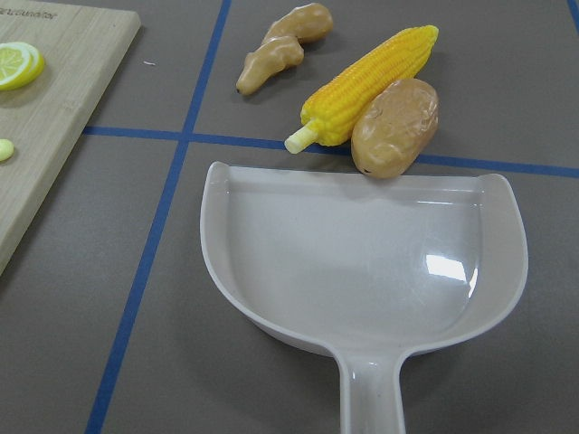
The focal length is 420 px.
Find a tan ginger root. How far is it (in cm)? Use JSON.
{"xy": [308, 23], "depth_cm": 42.1}
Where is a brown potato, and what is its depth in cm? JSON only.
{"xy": [396, 126], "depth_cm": 31.9}
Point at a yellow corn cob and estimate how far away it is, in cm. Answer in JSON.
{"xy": [330, 113], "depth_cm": 33.8}
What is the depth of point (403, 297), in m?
0.305
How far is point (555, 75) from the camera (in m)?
0.417
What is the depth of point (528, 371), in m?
0.280
